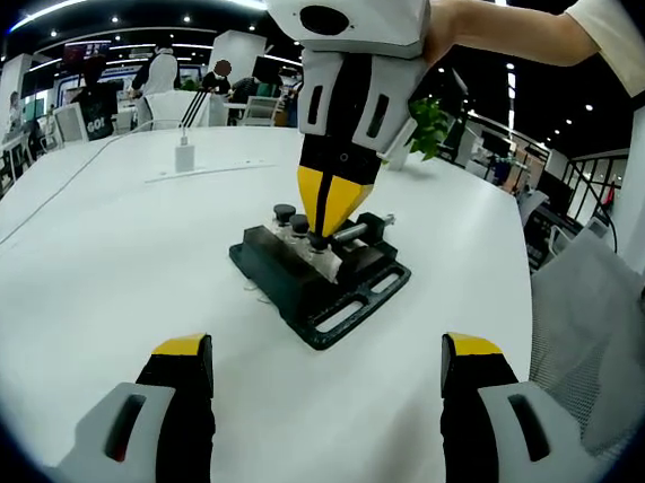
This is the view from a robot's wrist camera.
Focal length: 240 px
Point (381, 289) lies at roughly 23.1 cm from the camera.
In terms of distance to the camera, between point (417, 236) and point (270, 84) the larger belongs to point (270, 84).
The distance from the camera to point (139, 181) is 32.7 cm.
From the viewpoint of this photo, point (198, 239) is 23.7 cm away.
